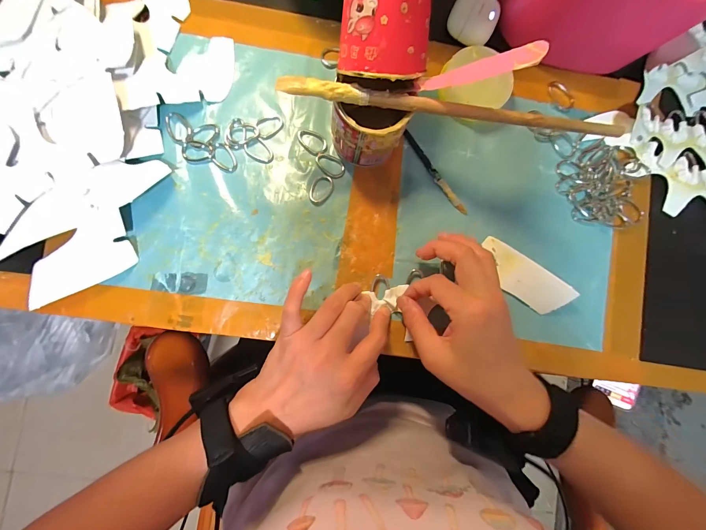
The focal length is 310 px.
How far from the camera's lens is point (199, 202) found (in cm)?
29.1

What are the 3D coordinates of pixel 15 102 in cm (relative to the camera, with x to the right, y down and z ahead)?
(-25.7, -12.3, 23.8)

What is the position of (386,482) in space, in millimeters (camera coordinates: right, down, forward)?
(25, 164, 237)

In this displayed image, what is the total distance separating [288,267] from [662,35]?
394 mm

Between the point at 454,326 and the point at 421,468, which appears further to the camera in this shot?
the point at 421,468

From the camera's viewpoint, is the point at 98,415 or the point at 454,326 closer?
the point at 454,326

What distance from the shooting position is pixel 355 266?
0.301m

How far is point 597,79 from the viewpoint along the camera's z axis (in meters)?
0.336

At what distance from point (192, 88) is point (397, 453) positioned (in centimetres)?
38.4

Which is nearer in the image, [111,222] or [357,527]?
[357,527]

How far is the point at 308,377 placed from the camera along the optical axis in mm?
241

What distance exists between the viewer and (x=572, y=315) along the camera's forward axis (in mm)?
316

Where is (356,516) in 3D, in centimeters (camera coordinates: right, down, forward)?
(0.2, 15.6, 19.4)

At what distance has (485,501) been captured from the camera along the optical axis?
0.212 metres

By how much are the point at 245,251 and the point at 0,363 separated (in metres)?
0.958

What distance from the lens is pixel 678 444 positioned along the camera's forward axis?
32.25 inches

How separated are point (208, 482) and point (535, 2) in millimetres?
481

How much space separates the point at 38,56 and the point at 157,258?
17.4 centimetres

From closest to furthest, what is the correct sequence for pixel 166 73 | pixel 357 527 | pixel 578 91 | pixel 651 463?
pixel 357 527
pixel 651 463
pixel 166 73
pixel 578 91

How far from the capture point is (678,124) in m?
0.337

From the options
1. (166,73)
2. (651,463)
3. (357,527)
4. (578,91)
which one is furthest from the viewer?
(578,91)

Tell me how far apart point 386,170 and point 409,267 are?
0.320 feet

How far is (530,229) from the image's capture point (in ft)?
1.053
